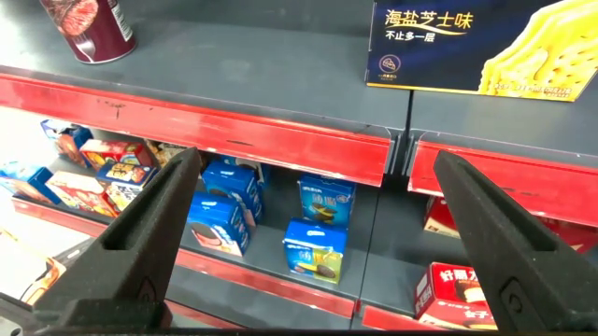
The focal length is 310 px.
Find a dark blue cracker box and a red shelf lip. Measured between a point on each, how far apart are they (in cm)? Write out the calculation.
Dark blue cracker box: at (314, 242), depth ≈ 48.5 cm
Red shelf lip: at (334, 153), depth ≈ 26.0 cm
Gap in the image plane ≈ 13.1 cm
Depth gap = 48.5 - 26.0 = 22.5 cm
Total distance = √(gap in the image plane² + depth gap²) = √(13.1² + 22.5²) = 26.0 cm
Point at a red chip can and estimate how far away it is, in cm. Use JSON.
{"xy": [94, 28], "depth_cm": 30.8}
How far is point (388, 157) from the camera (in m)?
0.247
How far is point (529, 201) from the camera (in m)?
0.229
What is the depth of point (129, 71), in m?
0.322
